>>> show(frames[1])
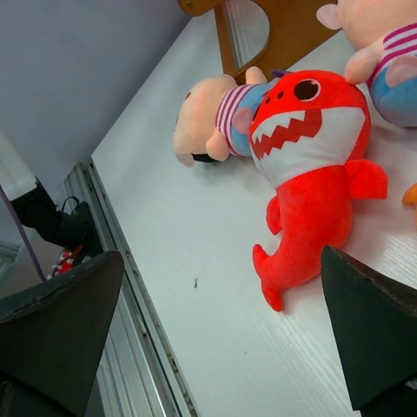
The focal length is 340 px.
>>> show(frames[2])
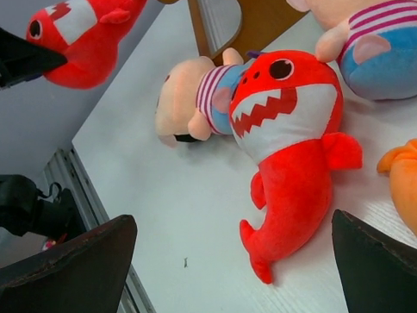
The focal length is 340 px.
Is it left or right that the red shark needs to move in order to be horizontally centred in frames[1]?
Left.
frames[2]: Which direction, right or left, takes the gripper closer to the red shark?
Left.
